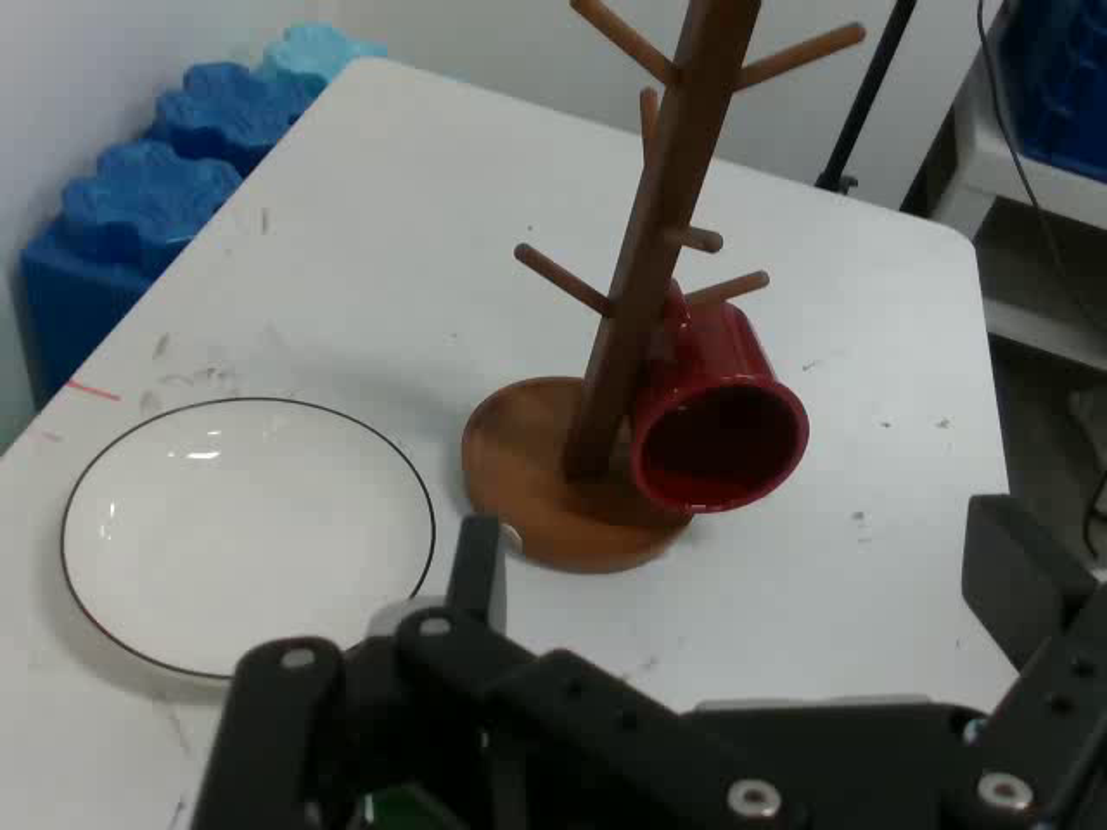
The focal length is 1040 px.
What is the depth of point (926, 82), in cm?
128.6
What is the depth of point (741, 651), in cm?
59.1
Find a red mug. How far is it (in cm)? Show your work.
Position in the image: (720, 431)
Endpoints: (692, 512), (751, 325)
Span in pixels = sqrt((751 - 692)**2 + (512 - 325)**2) = 196 px
Real span ~ 11.3 cm
Depth = focal length * real span / span in pixels = 1040 * 11.3 / 196 = 60.0 cm
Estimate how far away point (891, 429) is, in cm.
77.2
